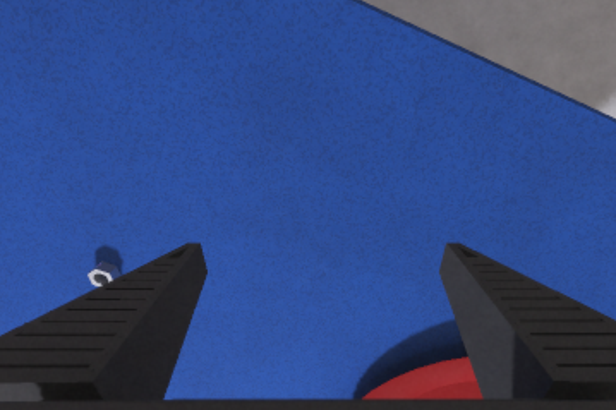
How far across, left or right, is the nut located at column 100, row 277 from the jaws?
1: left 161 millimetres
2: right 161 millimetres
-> 1: left 161 millimetres
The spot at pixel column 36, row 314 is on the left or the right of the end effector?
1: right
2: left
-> 2: left
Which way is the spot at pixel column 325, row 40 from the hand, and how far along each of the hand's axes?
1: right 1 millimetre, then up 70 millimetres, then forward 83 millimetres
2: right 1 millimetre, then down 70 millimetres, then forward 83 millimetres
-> 1: right 1 millimetre, then up 70 millimetres, then forward 83 millimetres
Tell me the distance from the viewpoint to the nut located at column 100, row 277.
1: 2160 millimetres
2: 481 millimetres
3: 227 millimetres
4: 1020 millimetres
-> 3: 227 millimetres
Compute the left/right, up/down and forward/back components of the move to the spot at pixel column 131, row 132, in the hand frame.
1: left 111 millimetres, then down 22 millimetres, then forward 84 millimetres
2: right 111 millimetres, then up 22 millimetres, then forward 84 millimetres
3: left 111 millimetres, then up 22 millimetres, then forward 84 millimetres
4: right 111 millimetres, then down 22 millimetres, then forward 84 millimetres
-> 3: left 111 millimetres, then up 22 millimetres, then forward 84 millimetres
